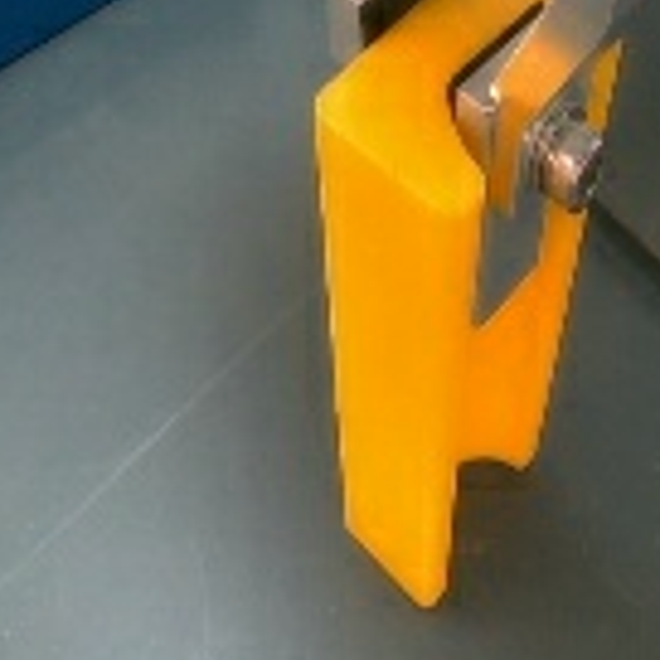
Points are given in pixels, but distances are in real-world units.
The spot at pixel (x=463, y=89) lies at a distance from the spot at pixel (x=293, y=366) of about 11.0 centimeters.
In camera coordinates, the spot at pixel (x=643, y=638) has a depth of 17.7 centimeters.
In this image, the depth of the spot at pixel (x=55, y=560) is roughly 19.2 centimeters.
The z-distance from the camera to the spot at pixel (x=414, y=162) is 11.6 centimeters.
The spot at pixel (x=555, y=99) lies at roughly 11.1 centimeters from the camera.
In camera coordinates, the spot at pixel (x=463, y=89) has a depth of 11.7 centimeters.
